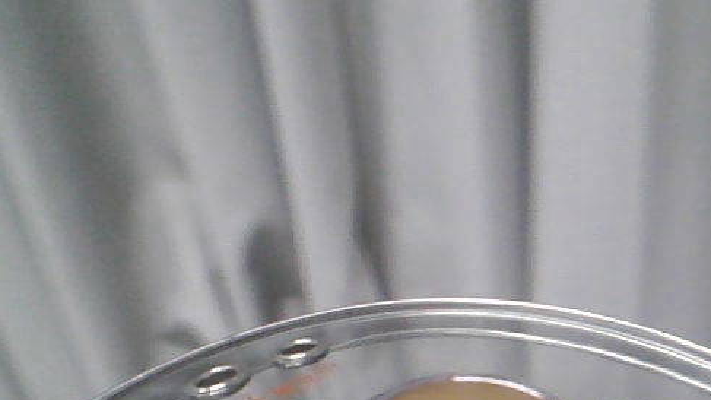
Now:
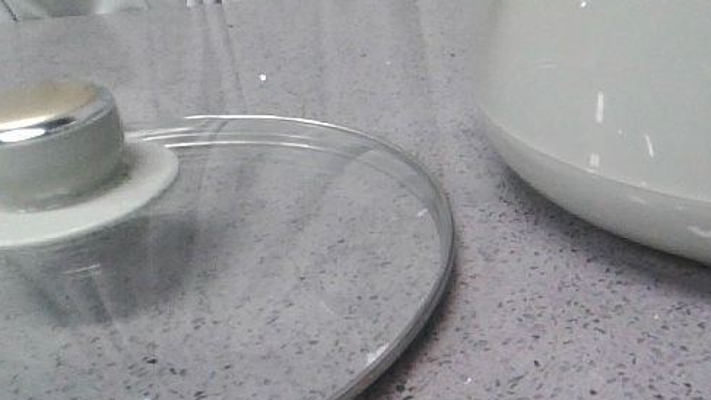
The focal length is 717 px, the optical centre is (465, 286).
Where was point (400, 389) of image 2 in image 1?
out of view
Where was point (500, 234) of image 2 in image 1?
out of view
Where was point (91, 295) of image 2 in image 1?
out of view
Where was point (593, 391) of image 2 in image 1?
out of view
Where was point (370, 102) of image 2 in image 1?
out of view
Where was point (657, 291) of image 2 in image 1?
out of view
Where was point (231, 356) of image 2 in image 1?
out of view
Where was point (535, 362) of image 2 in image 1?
out of view
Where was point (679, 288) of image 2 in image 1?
out of view
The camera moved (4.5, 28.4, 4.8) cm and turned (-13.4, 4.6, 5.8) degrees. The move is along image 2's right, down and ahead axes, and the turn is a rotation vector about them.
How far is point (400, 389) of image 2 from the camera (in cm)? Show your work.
Same point in image 1: out of view, so can't triangulate
Depth: about 20.1 cm
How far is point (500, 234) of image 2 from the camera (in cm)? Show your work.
Same point in image 1: out of view, so can't triangulate
Depth: about 26.7 cm
